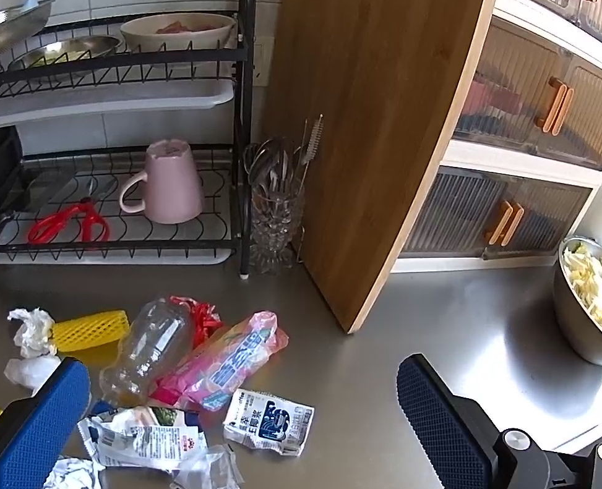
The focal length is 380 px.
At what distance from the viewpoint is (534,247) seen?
24.07 inches

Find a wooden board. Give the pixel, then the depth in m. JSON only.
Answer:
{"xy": [375, 97], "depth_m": 0.360}

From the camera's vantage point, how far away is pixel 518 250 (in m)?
0.603

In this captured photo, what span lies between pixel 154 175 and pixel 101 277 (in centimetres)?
16.2

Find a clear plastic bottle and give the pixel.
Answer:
[151, 350]

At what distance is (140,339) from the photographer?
370mm

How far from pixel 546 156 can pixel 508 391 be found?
1.095ft

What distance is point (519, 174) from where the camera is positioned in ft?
1.584

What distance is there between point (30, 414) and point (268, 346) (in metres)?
0.355

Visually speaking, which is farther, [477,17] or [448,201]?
[448,201]

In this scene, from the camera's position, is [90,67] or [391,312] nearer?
[90,67]

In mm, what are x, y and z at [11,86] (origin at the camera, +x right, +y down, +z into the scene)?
(-345, -202, 337)

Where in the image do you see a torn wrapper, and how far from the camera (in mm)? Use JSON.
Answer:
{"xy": [143, 437], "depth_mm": 293}

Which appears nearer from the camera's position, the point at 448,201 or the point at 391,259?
the point at 391,259

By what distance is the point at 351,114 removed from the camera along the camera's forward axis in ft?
1.314

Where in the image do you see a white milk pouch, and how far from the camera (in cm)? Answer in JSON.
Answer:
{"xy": [270, 420], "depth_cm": 35.1}

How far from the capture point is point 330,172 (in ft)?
1.501

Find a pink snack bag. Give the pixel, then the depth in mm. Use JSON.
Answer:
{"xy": [225, 369], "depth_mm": 367}

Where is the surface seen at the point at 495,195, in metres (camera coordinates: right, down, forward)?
(0.287, -0.072, 0.502)

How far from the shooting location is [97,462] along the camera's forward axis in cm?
28.9

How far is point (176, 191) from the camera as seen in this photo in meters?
0.497

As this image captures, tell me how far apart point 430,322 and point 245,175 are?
1.056ft
